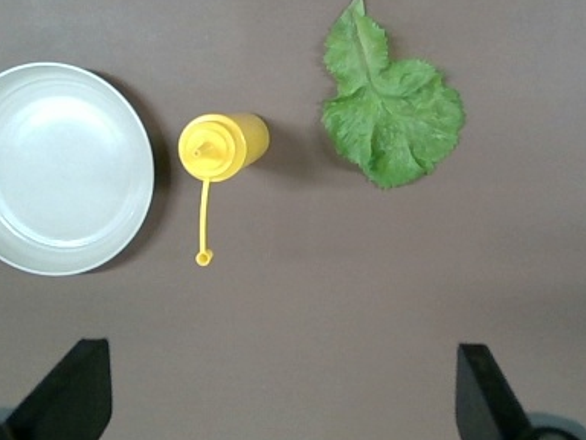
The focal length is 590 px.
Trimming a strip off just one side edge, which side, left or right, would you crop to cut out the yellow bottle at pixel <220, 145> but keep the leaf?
left
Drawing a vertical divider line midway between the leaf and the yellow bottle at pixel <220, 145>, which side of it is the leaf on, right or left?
right
